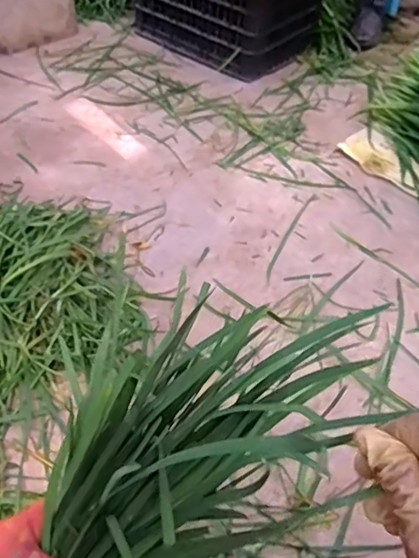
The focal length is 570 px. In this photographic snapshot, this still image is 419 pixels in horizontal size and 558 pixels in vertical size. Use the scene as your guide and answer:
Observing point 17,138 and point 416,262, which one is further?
point 17,138

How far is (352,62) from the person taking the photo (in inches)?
58.91

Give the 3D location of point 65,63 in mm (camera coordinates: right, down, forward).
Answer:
(-379, -569, 1480)

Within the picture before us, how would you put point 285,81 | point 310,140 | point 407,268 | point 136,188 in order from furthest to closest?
point 285,81
point 310,140
point 136,188
point 407,268

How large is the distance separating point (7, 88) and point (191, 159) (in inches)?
20.81

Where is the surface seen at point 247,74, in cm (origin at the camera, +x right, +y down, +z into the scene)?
(9.3, -51.1, 143.6)

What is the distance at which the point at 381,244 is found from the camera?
1063 millimetres

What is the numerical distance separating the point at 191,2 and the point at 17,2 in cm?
44.5

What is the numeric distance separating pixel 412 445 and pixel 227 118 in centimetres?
115.8

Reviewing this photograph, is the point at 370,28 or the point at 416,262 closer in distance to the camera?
the point at 416,262

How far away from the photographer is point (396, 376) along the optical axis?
35.75 inches

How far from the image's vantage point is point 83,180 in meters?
1.188

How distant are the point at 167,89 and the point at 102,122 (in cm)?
20.2

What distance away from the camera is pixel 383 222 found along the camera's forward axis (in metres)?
1.109

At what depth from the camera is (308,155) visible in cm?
125.2

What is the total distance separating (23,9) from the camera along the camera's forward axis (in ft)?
4.762

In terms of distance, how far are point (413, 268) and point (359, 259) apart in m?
0.093

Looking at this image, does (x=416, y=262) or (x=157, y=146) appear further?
(x=157, y=146)

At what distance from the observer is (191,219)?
111.4 cm

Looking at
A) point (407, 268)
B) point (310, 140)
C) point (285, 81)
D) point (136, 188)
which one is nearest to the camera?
point (407, 268)

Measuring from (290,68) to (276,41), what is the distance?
0.105 meters

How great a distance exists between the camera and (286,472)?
30.72 inches

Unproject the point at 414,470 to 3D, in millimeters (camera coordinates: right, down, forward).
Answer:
(96, 91, 271)
